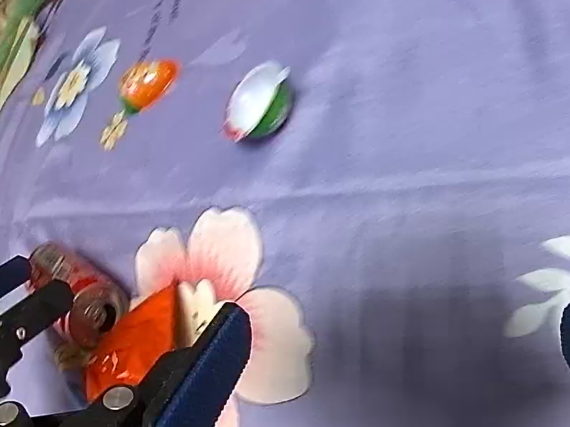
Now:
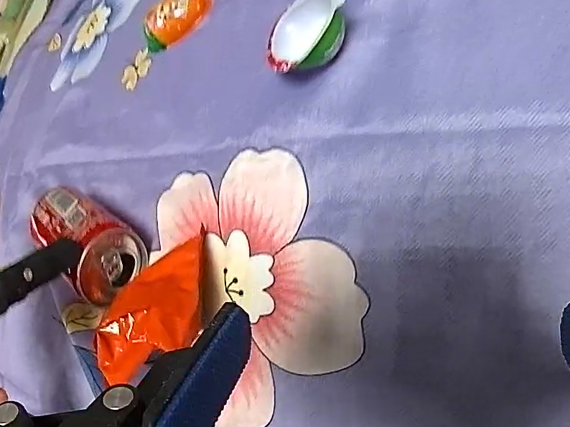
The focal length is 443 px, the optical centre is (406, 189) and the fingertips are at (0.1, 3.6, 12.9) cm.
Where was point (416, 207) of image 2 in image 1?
[350, 259]
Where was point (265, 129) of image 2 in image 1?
[226, 190]
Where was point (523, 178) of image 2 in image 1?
[442, 230]
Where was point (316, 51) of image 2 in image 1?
[263, 122]
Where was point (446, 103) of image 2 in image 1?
[377, 165]
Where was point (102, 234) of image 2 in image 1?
[85, 288]
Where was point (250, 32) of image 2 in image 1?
[211, 99]
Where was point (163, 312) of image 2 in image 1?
[142, 351]
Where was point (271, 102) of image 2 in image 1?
[229, 166]
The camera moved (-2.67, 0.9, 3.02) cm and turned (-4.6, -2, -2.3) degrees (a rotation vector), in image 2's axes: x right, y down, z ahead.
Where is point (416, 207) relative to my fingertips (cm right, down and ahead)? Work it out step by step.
Same point in image 1: (350, 259)
Lens distortion: small
Without the rotation = (350, 259) rotated by (4.6, 2, 2.3) degrees = (364, 221)
Shift in x = 364 - 416 = -52 px
Pixels from centre = 364 - 406 = -42 px
Depth = (focal length × move right - pixels from centre × move ahead) / shift = (443 × (-2.67) - (-42) × 3.02) / (-52) = (-1182.81 - (-126.84)) / (-52) = -1055.97 / (-52) = 20.3 cm
Right of the camera = (x - centre x) × depth / focal length = (416 - 406) × 20.3 / 443 = 0.5 cm
Down from the camera = (y - centre y) × depth / focal length = (207 - 189) × 20.3 / 443 = 0.8 cm
From the fingertips = (right, down, depth) - fingertips = (0.5, 0.8, 20.3) - (0.1, 3.6, 12.9) = (0.4, -2.8, 7.4) cm
Is that point where the fingertips would close? no
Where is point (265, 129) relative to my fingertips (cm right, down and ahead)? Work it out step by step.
Same point in image 1: (226, 190)
Lens distortion: too large to triangulate
Estimated depth ≈ 24.6 cm
Right of the camera ≈ -8.1 cm
Down from the camera ≈ -3.5 cm
From the fingertips = (right, down, depth) - fingertips = (-8.1, -3.5, 24.6) - (0.1, 3.6, 12.9) = (-8.2, -7.1, 11.7) cm
Is that point where the fingertips would close? no
